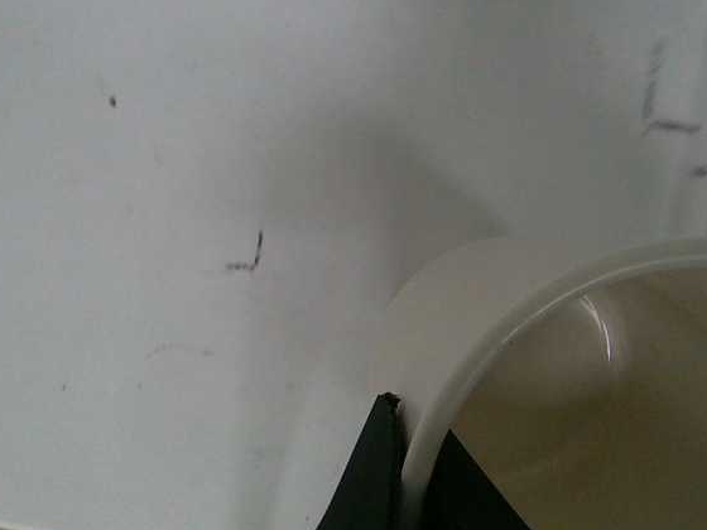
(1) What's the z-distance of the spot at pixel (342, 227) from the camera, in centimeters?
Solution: 19.2 cm.
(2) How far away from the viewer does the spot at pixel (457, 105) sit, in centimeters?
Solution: 19.1 cm.
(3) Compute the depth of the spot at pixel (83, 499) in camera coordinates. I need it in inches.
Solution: 7.7 in.
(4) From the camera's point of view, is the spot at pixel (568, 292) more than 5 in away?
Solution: No.
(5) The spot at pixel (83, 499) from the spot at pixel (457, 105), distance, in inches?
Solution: 8.4 in.
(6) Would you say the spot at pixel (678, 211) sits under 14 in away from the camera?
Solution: Yes.
